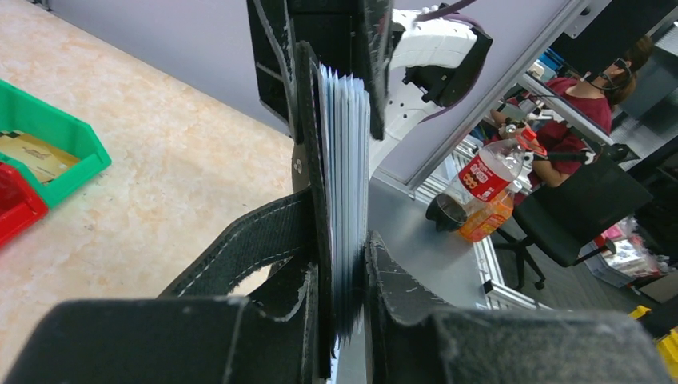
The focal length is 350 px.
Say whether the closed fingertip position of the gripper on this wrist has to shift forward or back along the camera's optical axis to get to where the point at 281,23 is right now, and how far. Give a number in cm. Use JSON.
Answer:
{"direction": "forward", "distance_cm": 2.6}

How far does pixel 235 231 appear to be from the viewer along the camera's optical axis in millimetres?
103

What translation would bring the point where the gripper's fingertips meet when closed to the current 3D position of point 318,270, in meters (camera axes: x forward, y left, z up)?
(-0.038, 0.008, -0.006)

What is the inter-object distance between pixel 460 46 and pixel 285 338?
0.480 metres

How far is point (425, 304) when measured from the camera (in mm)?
76

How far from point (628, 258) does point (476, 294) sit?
141.35 inches

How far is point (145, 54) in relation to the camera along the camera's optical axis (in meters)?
0.856

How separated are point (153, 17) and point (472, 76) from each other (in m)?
0.738

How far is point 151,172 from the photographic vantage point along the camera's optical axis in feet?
1.978

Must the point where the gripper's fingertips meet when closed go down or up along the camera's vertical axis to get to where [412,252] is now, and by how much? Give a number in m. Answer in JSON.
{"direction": "down", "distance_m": 0.124}

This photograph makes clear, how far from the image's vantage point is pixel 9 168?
0.411 metres

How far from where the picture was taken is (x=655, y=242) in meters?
3.758

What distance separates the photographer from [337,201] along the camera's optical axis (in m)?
0.109

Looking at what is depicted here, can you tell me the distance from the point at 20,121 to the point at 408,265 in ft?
2.416

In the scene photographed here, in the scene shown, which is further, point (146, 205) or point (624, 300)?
point (624, 300)

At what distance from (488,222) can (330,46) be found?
81.8cm

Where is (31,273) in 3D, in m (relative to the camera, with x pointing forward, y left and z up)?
(0.417, 0.383, -0.099)

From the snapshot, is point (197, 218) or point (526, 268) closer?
point (197, 218)

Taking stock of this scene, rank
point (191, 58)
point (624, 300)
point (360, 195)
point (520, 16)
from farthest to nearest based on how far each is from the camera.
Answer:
point (624, 300) → point (191, 58) → point (520, 16) → point (360, 195)

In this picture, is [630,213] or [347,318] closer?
[347,318]

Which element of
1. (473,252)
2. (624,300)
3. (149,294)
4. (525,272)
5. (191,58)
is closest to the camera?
(149,294)

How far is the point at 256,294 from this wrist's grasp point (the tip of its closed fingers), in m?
0.069

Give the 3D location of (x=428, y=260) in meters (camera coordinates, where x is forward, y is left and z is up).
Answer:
(0.828, -0.200, -0.164)

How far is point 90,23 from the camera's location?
823mm

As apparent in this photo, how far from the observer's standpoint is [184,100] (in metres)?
0.780

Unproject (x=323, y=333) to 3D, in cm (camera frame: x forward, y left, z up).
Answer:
(11.2, 0.7, -4.6)

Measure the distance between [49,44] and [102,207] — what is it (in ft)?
1.397
